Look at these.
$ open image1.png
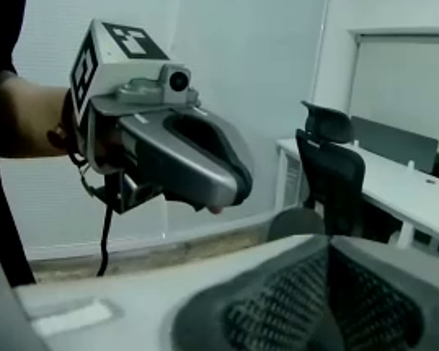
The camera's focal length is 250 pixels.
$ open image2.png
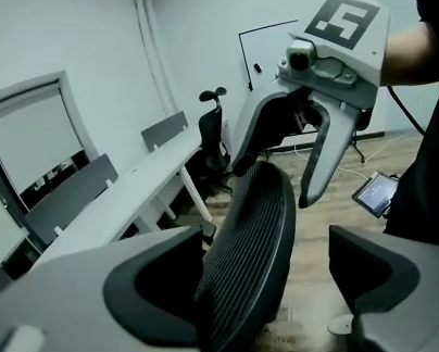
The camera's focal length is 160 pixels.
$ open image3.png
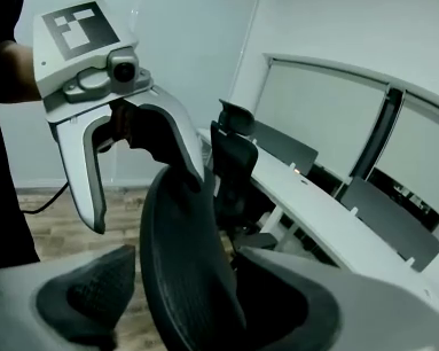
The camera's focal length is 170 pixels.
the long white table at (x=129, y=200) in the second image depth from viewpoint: 1105 mm
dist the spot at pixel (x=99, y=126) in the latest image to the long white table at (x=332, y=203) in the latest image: 1529 mm
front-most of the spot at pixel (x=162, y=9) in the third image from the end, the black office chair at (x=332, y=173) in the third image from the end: The black office chair at (x=332, y=173) in the third image from the end
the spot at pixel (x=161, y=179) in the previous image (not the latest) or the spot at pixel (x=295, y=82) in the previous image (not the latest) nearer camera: The spot at pixel (x=295, y=82) in the previous image (not the latest)
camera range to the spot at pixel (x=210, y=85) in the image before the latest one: 2059 mm
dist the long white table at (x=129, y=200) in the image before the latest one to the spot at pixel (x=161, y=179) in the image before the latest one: 252 mm
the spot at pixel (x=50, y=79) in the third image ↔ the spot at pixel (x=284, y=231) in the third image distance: 2103 mm
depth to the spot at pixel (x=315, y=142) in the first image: 1134 mm
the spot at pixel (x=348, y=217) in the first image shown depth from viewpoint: 1225 mm
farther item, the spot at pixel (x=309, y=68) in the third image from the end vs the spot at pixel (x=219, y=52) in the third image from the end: The spot at pixel (x=309, y=68) in the third image from the end
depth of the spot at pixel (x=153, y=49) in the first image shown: 229 mm
